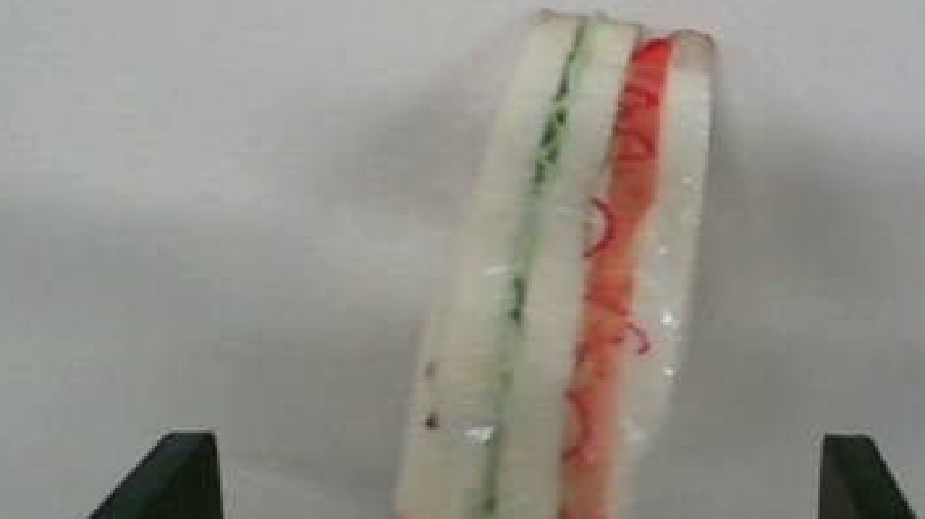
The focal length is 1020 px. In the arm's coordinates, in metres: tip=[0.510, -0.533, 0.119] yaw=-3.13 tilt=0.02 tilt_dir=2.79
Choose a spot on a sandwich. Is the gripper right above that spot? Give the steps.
Sandwich: at (559, 321)
Where the gripper would land: (539, 349)
Offset right in the image: about 0.004 m
Offset up in the image: about 0.005 m
Image right, in the arm's axes = (cos(yaw), sin(yaw)) = (cos(-3.13), sin(-3.13)) = (-1.000, -0.012)
Image up, in the arm's axes = (-sin(yaw), cos(yaw)) = (0.012, -1.000)
Move = offset right * image right + offset up * image up = 0.004 * (-1.000, -0.012) + 0.005 * (0.012, -1.000) = (-0.004, -0.005) m
New position = tip + move = (0.510, -0.533) + (-0.004, -0.005) = (0.506, -0.538) m
Length of the move = sqrt((-0.004)^2 + (-0.005)^2) = 0.006 m
Lined up (within 0.02 m)? 0.006 < 0.02, so yes
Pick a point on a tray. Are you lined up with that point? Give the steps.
Tray: at (153, 6)
Where the gripper would land: (539, 349)
Offset right in the image: about -0.102 m
Offset up in the image: about 0.066 m
Image right, in the arm's axes = (cos(yaw), sin(yaw)) = (cos(-3.13), sin(-3.13)) = (-1.000, -0.012)
Image up, in the arm's axes = (-sin(yaw), cos(yaw)) = (0.012, -1.000)
Move = offset right * image right + offset up * image up = -0.102 * (-1.000, -0.012) + 0.066 * (0.012, -1.000) = (0.103, -0.065) m
New position = tip + move = (0.510, -0.533) + (0.103, -0.065) = (0.613, -0.598) m
Length of the move = sqrt(0.103^2 + (-0.065)^2) = 0.122 m
Lined up (within 0.02 m)? 0.122 >= 0.02, so no
